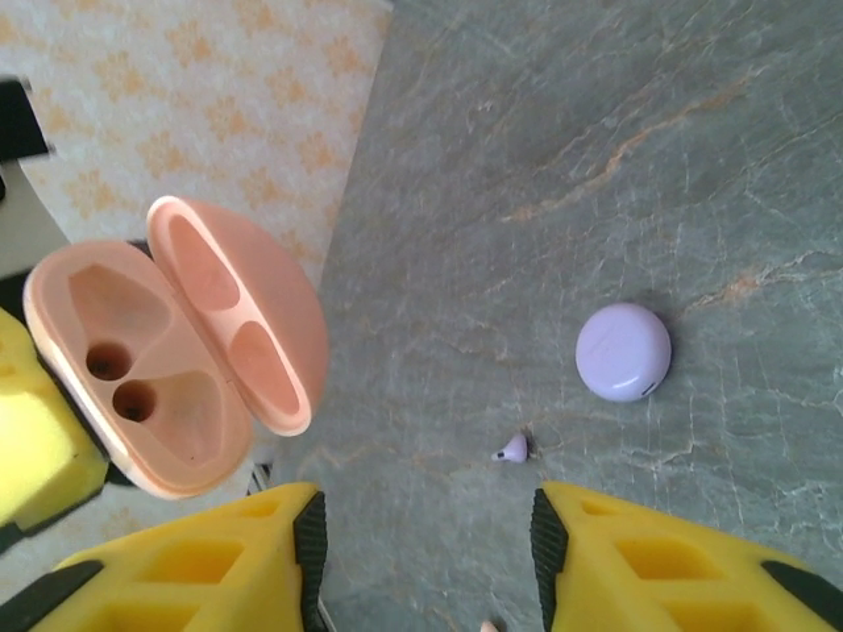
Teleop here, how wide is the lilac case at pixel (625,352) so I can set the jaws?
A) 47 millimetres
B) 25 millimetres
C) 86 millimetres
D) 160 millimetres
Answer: A
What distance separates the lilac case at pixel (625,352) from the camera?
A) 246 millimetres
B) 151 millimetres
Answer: A
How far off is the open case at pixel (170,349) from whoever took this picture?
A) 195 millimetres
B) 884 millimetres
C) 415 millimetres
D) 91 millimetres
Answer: D
